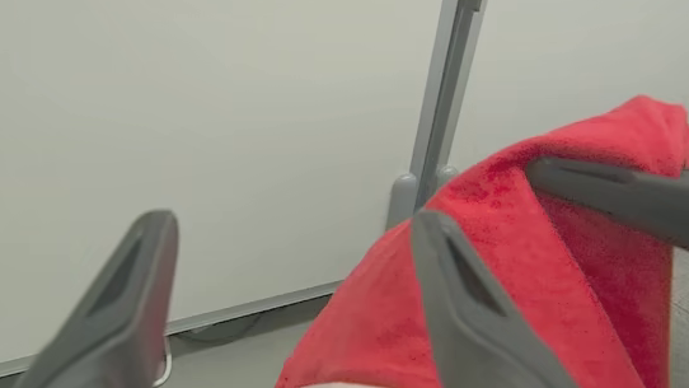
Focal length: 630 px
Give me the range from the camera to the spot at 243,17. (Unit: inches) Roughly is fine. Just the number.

26

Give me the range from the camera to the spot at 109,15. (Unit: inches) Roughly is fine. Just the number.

23

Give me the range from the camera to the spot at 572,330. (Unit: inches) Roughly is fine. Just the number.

7

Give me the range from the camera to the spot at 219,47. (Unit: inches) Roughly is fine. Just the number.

26

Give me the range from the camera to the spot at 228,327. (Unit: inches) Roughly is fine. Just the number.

36

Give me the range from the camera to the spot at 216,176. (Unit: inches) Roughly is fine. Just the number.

28

